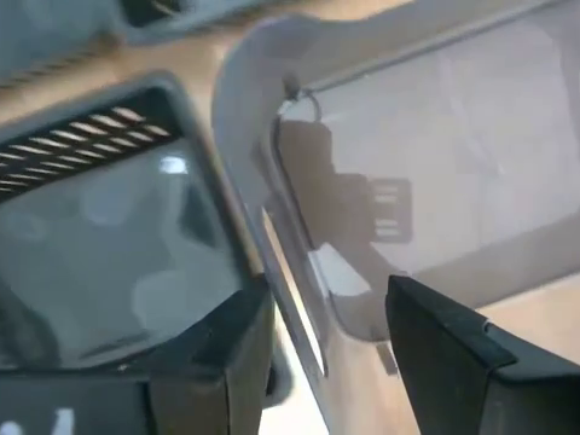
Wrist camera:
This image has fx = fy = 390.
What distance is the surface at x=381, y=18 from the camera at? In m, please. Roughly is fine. It's about 0.16 m away.
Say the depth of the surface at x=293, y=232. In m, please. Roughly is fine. About 0.17 m from the camera.
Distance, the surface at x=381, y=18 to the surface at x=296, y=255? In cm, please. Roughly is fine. Just about 10 cm.
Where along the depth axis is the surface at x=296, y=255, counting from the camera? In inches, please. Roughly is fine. Estimated at 7 in.
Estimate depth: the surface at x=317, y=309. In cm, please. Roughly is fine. The surface at x=317, y=309 sits about 17 cm away.
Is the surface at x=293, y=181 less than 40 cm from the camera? Yep
